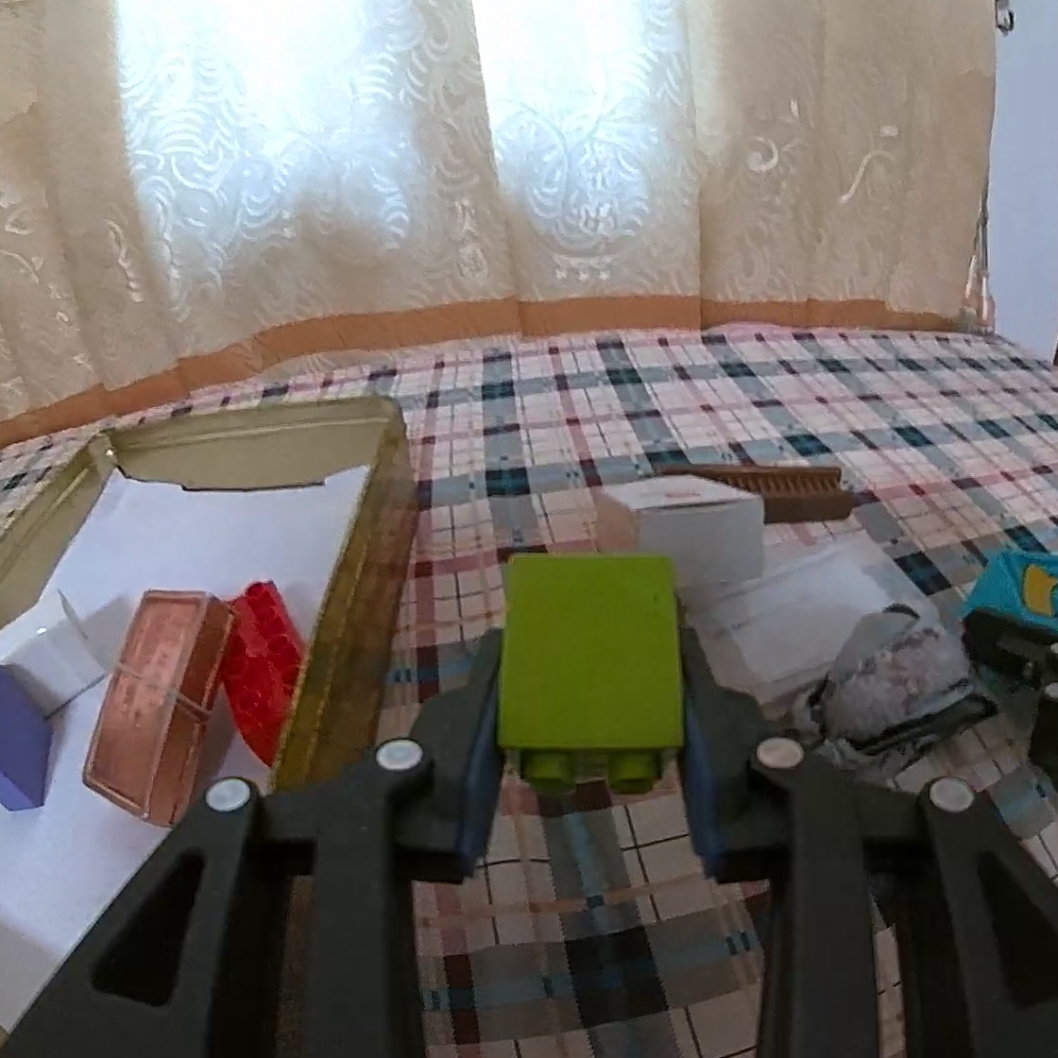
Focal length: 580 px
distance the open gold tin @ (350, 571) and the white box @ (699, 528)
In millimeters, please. That's roughly 104 millimeters.
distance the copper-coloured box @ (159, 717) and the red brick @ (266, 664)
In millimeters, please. That's roughly 41 millimeters.
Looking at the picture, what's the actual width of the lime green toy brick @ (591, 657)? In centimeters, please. I'd say 3.1 centimeters.
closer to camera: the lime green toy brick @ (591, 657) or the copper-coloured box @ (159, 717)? That's the lime green toy brick.
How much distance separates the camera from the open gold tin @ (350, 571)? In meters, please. Roughly 0.161 meters from the viewpoint.
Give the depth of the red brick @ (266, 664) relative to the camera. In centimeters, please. That's 15.6 centimeters.
